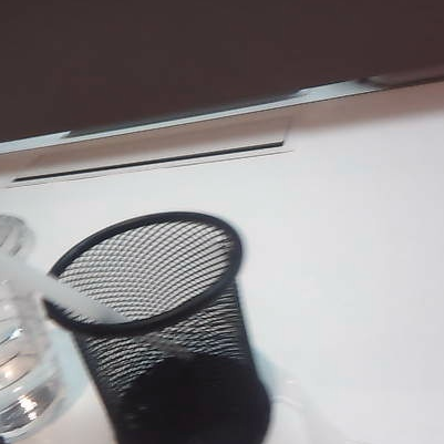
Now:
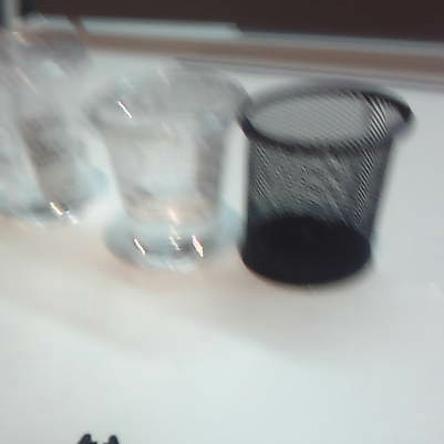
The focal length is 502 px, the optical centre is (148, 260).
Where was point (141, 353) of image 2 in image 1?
out of view
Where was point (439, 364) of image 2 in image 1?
out of view
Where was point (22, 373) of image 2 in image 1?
out of view
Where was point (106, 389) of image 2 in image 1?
out of view
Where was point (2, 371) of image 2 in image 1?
out of view
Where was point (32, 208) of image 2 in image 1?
out of view
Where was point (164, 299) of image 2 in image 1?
out of view
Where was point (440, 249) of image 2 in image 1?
[269, 331]
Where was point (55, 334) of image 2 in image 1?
out of view
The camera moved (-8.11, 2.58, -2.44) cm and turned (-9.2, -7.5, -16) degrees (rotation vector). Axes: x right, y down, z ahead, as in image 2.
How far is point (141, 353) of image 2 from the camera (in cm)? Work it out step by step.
In image 1: out of view, so can't triangulate
Estimated depth ≈ 27.4 cm
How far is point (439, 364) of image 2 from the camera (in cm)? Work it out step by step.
In image 1: out of view, so can't triangulate
Estimated depth ≈ 24.9 cm
